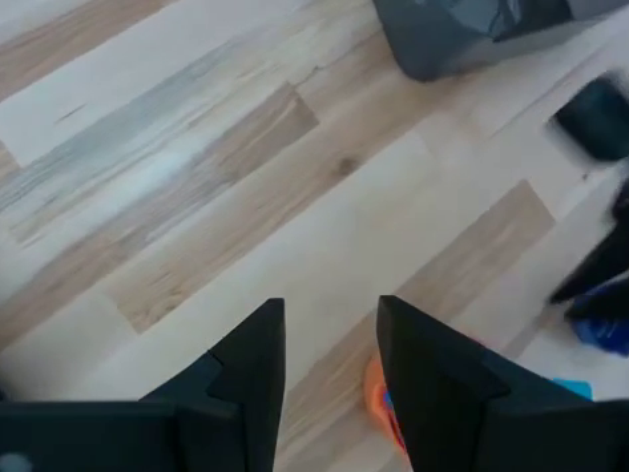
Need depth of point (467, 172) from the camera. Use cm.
34.7 cm.
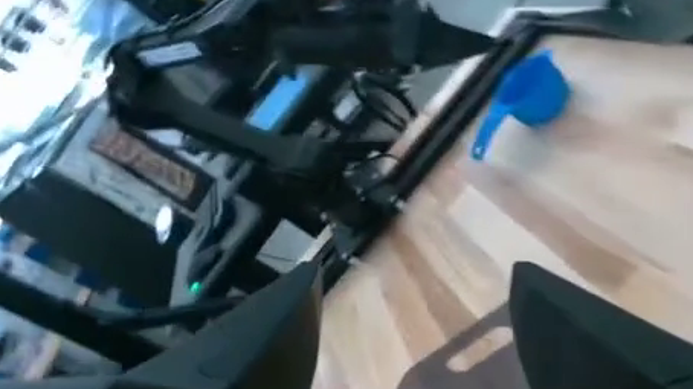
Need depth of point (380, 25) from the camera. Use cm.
46.2 cm.
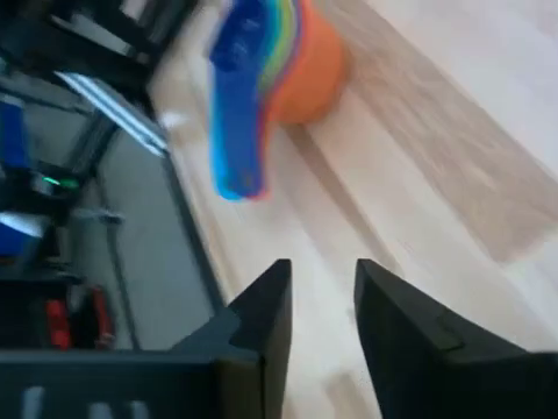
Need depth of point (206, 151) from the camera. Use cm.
37.4 cm.
